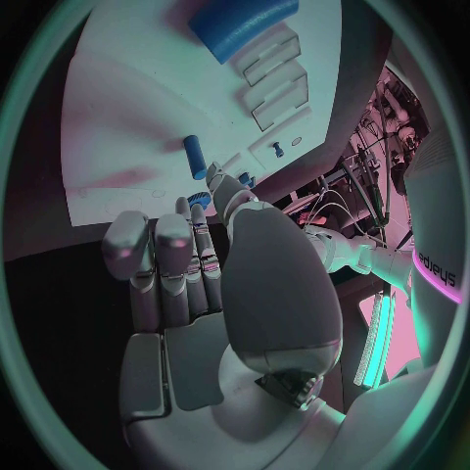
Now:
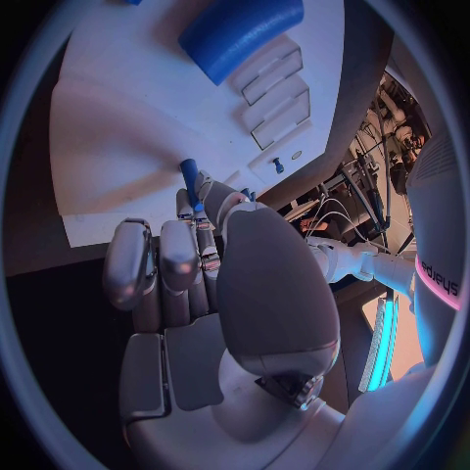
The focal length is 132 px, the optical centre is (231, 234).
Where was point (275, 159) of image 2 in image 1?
[275, 143]
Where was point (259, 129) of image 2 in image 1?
[260, 110]
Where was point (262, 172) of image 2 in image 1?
[262, 156]
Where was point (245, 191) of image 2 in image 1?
[245, 175]
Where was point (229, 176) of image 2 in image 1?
[230, 158]
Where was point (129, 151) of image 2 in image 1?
[136, 125]
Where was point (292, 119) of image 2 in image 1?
[291, 103]
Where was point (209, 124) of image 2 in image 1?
[212, 103]
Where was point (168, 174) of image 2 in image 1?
[172, 151]
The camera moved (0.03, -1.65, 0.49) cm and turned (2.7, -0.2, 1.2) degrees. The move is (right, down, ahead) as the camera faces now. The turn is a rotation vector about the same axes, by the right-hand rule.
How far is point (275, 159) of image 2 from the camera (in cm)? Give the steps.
Match in image 1: (275, 143)
Lens distortion: too large to triangulate
Depth by eye ≈ 19.8 cm
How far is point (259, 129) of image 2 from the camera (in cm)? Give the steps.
Match in image 1: (260, 110)
Lens distortion: too large to triangulate
Depth by eye ≈ 11.4 cm
